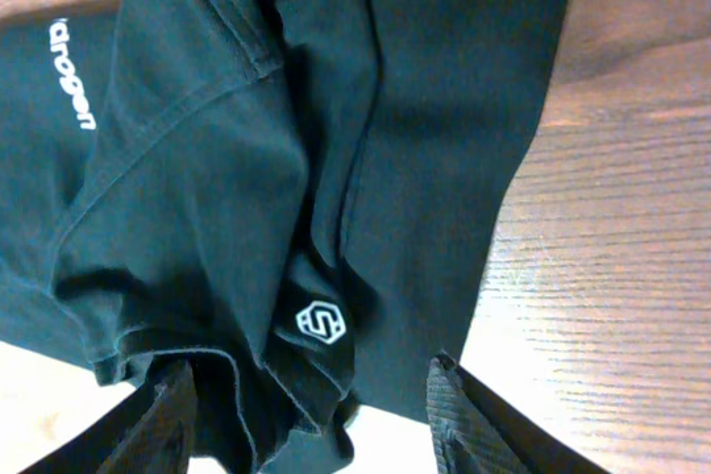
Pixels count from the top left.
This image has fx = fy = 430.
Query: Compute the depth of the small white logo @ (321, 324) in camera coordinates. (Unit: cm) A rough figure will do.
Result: In this image, the depth of the small white logo @ (321, 324) is roughly 18 centimetres.
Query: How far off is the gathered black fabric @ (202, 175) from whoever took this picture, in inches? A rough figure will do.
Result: In camera coordinates, the gathered black fabric @ (202, 175) has a depth of 7 inches.
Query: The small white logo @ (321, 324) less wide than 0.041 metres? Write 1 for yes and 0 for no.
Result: 1
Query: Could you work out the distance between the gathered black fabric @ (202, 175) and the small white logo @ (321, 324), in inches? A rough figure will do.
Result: From the gathered black fabric @ (202, 175) to the small white logo @ (321, 324) it is 3 inches.
